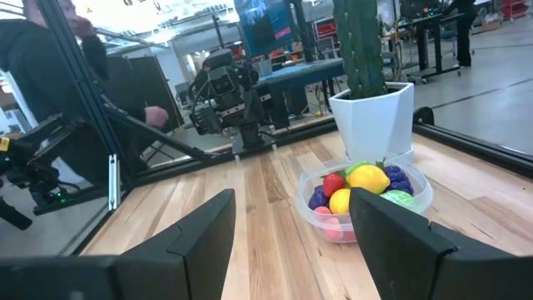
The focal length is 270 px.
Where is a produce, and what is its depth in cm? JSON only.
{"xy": [400, 183], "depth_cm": 36.4}
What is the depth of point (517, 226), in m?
0.30
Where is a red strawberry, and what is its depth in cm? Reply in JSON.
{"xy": [334, 182], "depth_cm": 39.2}
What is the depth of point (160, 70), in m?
4.89
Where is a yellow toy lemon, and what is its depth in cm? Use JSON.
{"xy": [369, 178], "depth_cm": 35.6}
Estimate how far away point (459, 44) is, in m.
4.40
